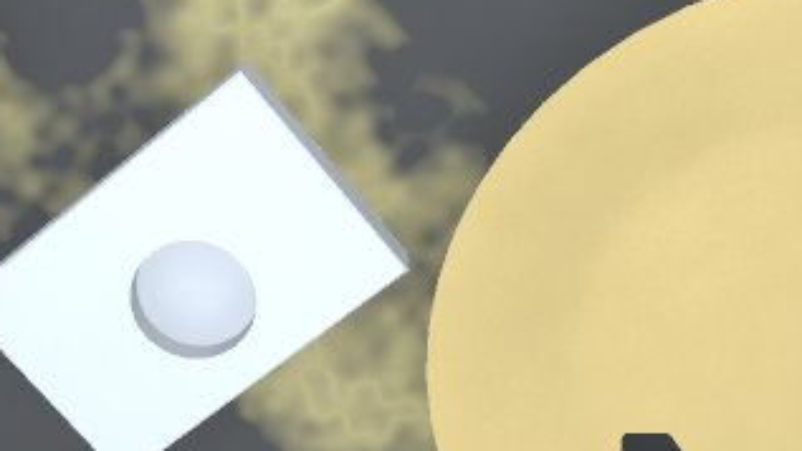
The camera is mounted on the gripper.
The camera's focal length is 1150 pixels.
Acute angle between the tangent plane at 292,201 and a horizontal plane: 0 degrees
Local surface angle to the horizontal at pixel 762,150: 0 degrees
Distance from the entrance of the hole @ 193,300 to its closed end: 0.5 centimetres
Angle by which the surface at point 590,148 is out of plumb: 69 degrees
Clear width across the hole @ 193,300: 2.3 centimetres
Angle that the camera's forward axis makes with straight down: 19 degrees
